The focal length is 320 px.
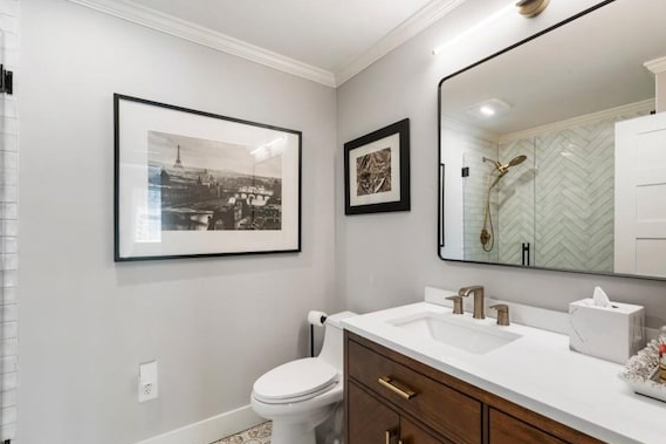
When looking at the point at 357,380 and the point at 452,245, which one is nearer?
the point at 357,380

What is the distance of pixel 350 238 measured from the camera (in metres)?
2.17

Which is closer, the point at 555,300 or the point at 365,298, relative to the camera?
the point at 555,300

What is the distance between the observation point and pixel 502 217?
4.32 ft

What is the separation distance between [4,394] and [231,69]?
74.1 inches

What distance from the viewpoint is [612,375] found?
0.76 m

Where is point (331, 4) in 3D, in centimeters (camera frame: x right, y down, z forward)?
(0, -106, 159)

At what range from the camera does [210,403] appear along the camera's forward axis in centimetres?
184

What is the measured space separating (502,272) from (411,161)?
0.75m

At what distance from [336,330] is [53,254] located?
139 centimetres

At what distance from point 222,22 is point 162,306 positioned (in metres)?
1.55

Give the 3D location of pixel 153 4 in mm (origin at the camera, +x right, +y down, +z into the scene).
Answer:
(-875, -1069, 1650)

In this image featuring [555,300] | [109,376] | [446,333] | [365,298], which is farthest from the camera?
[365,298]

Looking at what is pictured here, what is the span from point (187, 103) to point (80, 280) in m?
1.03

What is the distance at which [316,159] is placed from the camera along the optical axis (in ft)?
7.44

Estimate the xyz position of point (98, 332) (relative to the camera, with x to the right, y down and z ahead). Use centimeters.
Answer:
(-111, 53, 158)

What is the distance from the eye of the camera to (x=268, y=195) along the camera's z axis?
6.71ft

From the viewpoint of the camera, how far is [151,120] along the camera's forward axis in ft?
5.59

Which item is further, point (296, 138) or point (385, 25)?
point (296, 138)

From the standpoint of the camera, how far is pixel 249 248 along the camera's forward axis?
1.98 metres

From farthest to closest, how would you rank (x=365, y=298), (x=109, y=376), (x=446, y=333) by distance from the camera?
1. (x=365, y=298)
2. (x=109, y=376)
3. (x=446, y=333)

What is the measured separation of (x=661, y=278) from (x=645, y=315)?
12 centimetres

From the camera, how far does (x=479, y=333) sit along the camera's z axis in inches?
47.9
